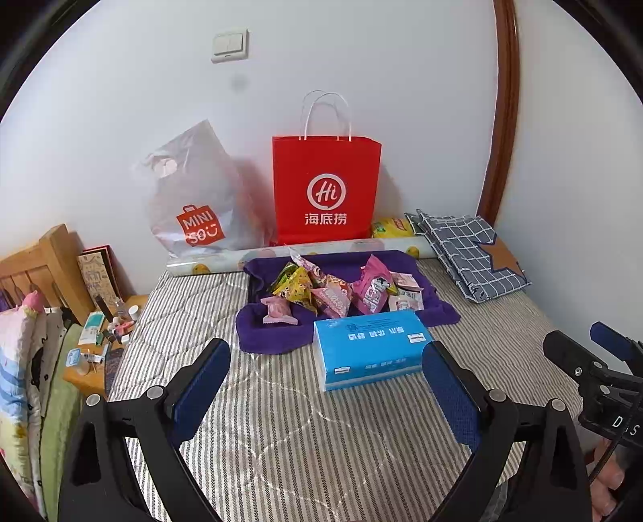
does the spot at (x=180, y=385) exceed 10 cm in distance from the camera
No
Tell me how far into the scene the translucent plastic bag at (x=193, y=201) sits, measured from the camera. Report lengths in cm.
About 42.2 cm
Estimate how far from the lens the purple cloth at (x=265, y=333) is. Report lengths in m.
About 0.338 m
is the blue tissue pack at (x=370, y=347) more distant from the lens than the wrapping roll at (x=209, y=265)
No
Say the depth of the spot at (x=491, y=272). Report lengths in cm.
About 51.2 cm
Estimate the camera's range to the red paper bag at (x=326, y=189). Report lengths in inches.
About 20.1 in
